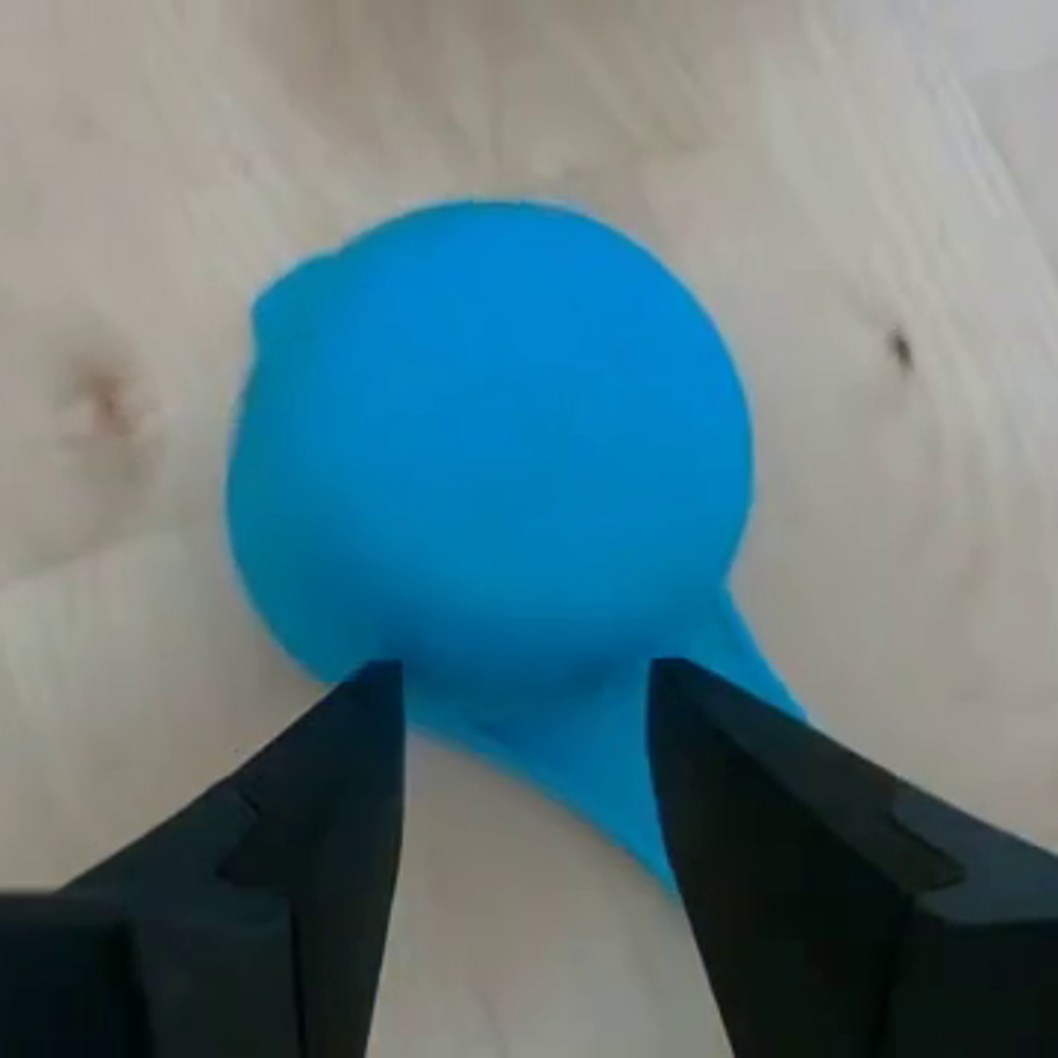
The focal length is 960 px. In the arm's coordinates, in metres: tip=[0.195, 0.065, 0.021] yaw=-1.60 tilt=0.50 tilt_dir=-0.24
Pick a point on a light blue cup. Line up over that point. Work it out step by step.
Light blue cup: at (495, 451)
Spot straight below the gripper: (523, 696)
Gap right in the picture ≈ -0.005 m
Gap up in the picture ≈ 0.027 m
Picture right, in the arm's axes = (cos(yaw), sin(yaw)) = (cos(-1.60), sin(-1.60)) = (-0.029, -1.000)
Picture up, in the arm's axes = (-sin(yaw), cos(yaw)) = (1.000, -0.029)
Move = gap right * picture right + gap up * picture up = -0.005 * (-0.029, -1.000) + 0.027 * (1.000, -0.029) = (0.027, 0.004) m
Goal = tip + move = (0.195, 0.065) + (0.027, 0.004) = (0.222, 0.069) m
Length of the move = sqrt(0.027^2 + 0.004^2) = 0.027 m
Lined up already (within 0.02 m)? 0.027 >= 0.02, so no
